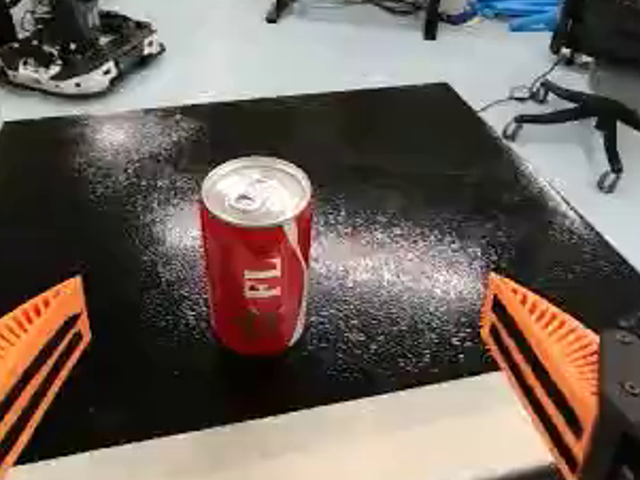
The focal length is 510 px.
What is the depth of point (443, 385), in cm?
28.0
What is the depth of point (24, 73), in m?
2.111
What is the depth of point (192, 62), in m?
2.448
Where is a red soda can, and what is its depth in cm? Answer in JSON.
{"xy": [256, 196], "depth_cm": 25.2}
